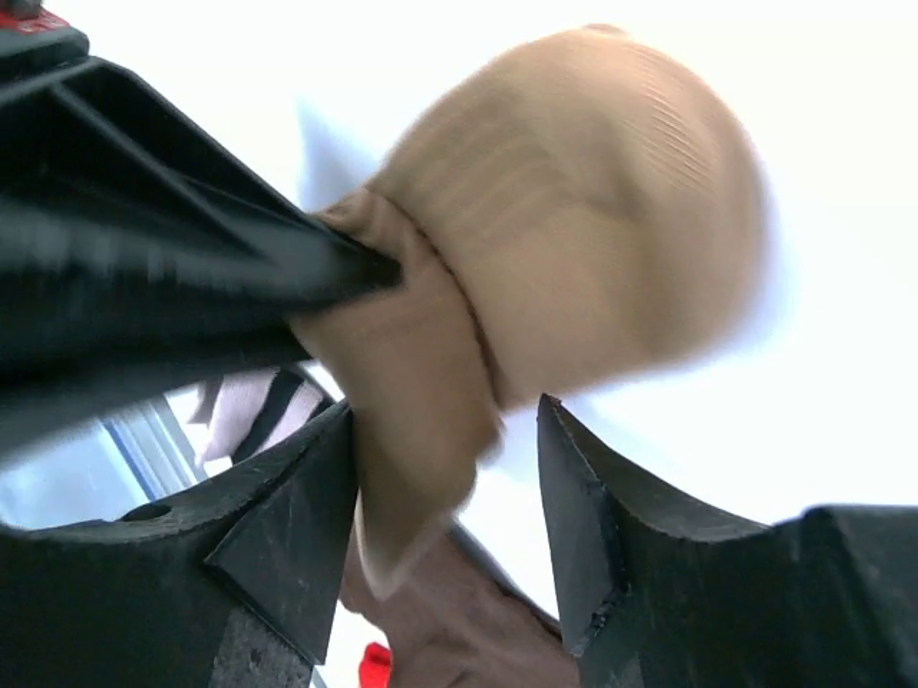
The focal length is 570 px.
### Identify whether the tan sock @ (568, 207) is left or right of the gripper in the image.
right

### How big is the gap between the gripper tips and the red sock @ (377, 658) in inches? A rough figure will do.
7

### Is the gripper going to be short of the tan sock @ (568, 207) even after moving 2 inches in the direction it points?
no

